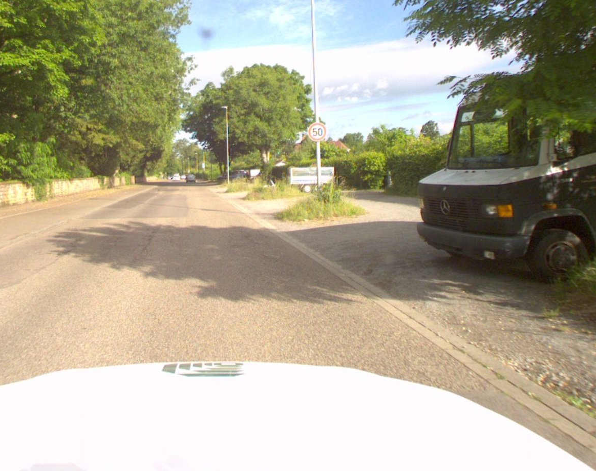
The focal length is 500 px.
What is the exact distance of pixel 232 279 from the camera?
650 centimetres

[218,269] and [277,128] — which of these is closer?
[218,269]

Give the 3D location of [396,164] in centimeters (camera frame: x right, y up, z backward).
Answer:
(415, 324, -2346)

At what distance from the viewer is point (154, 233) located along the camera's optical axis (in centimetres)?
1088

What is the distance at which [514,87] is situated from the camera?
4.58 m

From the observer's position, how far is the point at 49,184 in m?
28.4

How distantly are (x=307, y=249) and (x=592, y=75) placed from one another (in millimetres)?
4908

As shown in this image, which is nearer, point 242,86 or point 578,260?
point 578,260

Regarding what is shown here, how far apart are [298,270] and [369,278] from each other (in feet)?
3.28

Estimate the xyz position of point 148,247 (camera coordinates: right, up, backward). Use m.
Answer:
(-2.75, -0.23, -8.75)

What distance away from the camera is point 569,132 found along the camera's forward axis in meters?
6.42

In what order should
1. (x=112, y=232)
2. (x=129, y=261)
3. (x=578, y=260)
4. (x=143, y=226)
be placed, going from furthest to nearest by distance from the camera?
(x=143, y=226), (x=112, y=232), (x=129, y=261), (x=578, y=260)

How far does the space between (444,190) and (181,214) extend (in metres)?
10.7

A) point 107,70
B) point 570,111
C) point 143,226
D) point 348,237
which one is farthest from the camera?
point 107,70

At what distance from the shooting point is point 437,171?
753 centimetres

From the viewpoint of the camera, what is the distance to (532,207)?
21.0 ft

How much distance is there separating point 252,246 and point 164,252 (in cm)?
173

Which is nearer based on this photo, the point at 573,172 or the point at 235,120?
the point at 573,172

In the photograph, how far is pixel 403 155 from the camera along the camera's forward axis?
22851 mm

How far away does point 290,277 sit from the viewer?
264 inches

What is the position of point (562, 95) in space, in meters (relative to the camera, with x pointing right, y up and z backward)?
(2.10, 1.16, -4.49)

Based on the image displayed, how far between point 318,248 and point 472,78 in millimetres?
4215

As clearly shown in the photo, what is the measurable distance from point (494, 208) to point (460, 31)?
7.30 feet
